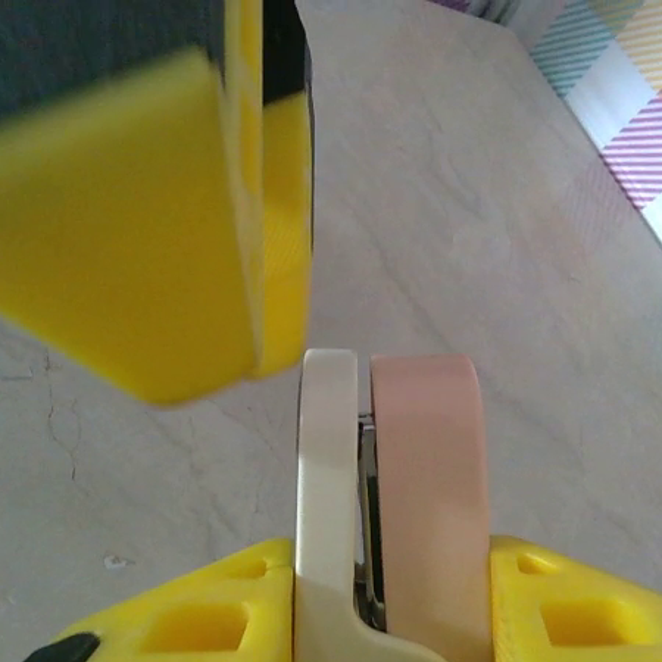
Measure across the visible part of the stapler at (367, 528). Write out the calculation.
Physical size ≈ 2.6 cm
Edge pixels: (297, 528), (487, 528)
Apparent size = 487 − 297 = 190 px
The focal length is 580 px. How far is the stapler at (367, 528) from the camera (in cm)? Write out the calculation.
Depth = focal length × physical size ÷ apparent size = 580 × 2.6 ÷ 190 = 7.9 cm
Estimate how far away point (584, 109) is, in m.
0.66
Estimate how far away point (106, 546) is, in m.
0.22
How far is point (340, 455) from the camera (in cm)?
7.9
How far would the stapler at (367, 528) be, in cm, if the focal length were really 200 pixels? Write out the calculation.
Depth = focal length × physical size ÷ apparent size = 200 × 2.6 ÷ 190 = 2.7 cm
